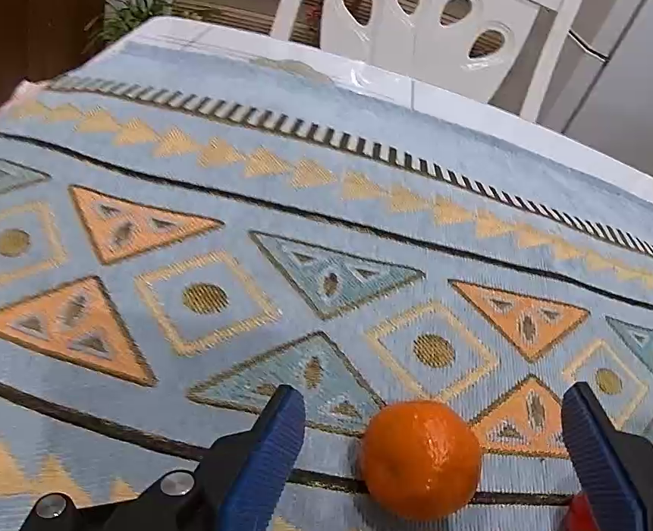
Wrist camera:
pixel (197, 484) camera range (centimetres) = 7.9
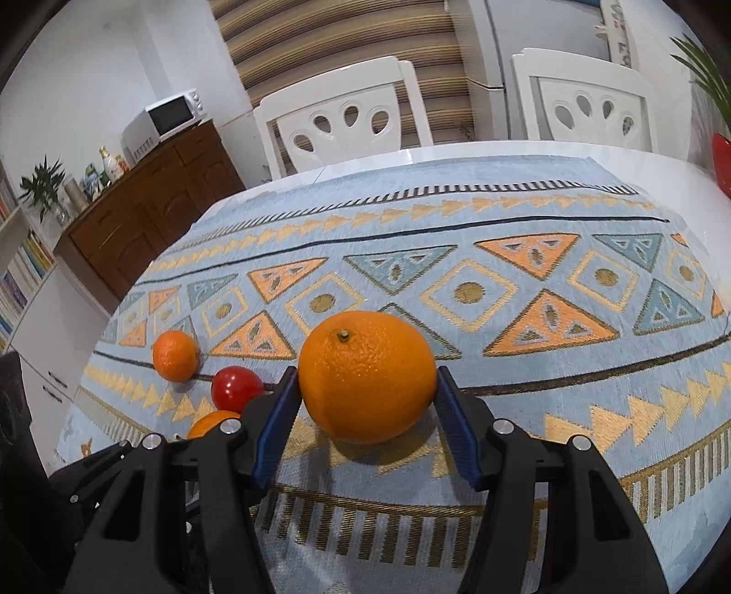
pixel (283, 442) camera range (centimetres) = 8.7
